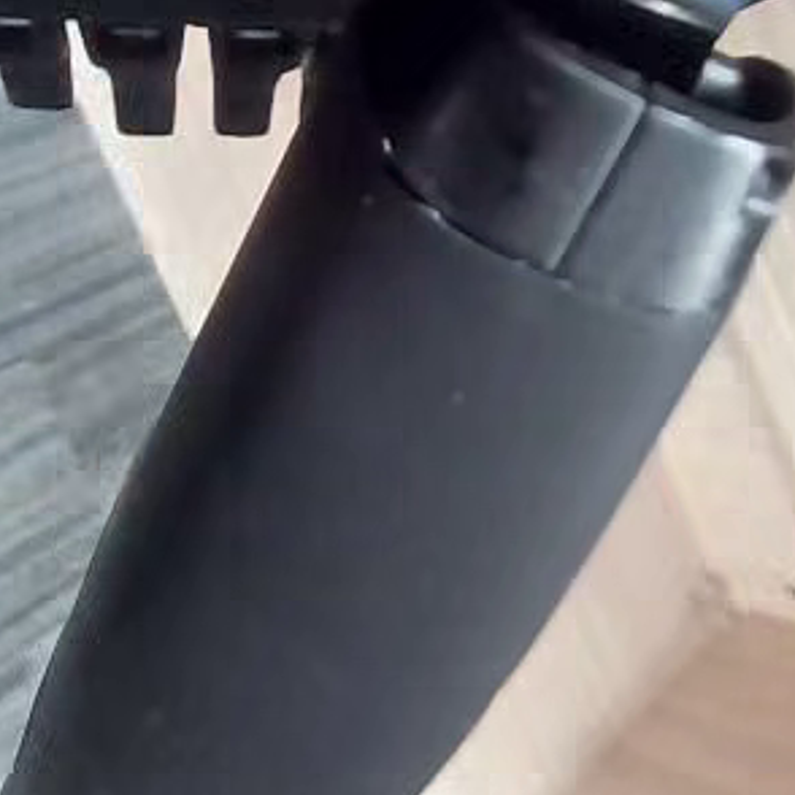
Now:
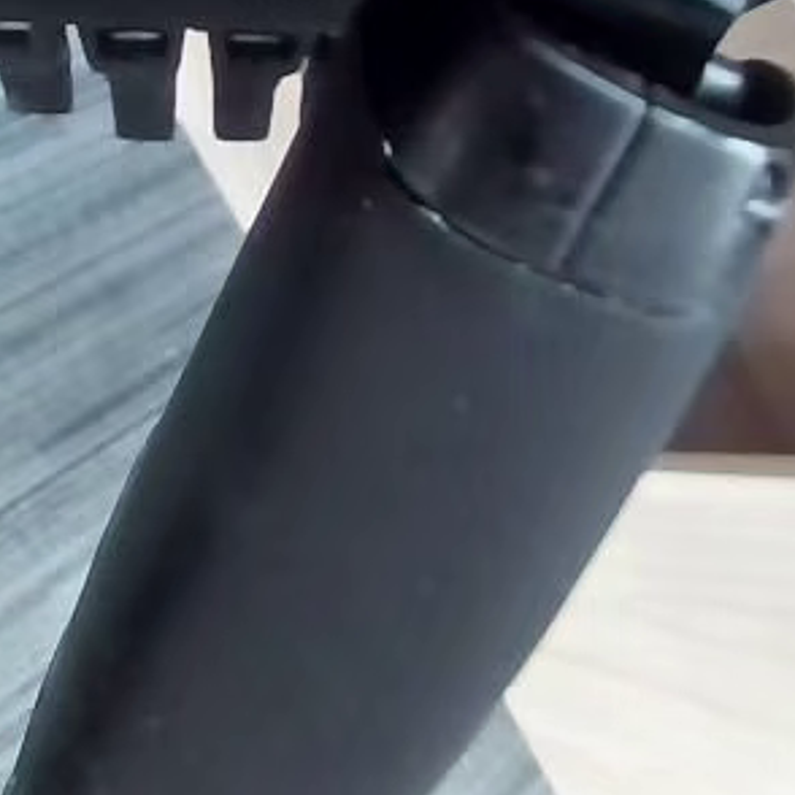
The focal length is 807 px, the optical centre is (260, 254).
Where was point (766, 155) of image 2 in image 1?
on the gripper
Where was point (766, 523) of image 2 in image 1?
hidden
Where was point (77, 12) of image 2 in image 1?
on the gripper
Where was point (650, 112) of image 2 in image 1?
on the gripper
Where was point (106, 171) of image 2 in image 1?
out of view
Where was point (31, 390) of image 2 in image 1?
out of view
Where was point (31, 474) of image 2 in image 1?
out of view
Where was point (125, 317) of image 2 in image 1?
out of view
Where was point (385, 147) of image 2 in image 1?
on the gripper
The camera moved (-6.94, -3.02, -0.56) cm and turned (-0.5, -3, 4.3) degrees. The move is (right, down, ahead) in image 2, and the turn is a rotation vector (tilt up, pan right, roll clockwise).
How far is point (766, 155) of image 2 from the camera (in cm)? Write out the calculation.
Same point in image 1: it moves with the camera, so can't triangulate
Depth ~ 4.7 cm
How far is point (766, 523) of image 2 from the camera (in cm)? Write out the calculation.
Same point in image 1: hidden, so can't triangulate
Depth ~ 34.1 cm
